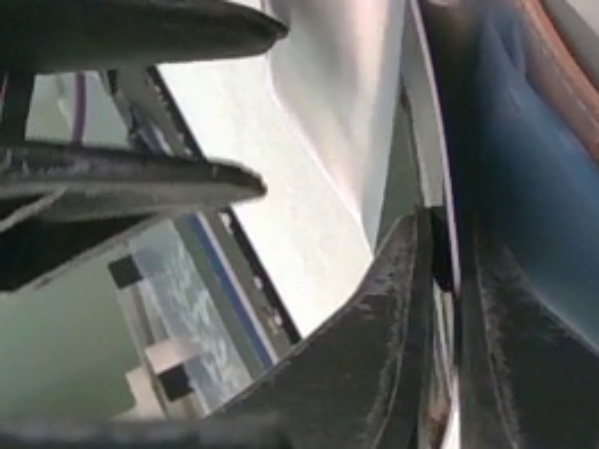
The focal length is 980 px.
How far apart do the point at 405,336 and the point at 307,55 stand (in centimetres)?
12.5

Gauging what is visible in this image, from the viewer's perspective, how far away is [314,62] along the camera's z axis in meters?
0.212

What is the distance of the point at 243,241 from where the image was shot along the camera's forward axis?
0.411m

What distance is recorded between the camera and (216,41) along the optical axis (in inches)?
7.79

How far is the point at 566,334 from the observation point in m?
0.096

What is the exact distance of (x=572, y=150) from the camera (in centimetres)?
12.7

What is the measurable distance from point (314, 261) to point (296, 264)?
0.026 m

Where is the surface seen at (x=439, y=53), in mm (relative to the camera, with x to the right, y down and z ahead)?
(22, -27, 150)

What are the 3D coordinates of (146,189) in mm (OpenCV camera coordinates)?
(-28, -7, 192)

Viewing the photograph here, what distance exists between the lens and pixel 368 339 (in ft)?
0.319

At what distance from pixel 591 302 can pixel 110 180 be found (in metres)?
0.094

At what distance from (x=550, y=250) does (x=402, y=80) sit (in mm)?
46

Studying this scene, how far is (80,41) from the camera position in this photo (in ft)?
0.685

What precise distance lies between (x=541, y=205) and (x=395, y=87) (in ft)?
0.159

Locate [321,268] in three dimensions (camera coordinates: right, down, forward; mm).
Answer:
(8, 13, 301)

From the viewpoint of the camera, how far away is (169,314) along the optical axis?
84.5 centimetres

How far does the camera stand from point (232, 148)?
35.3cm
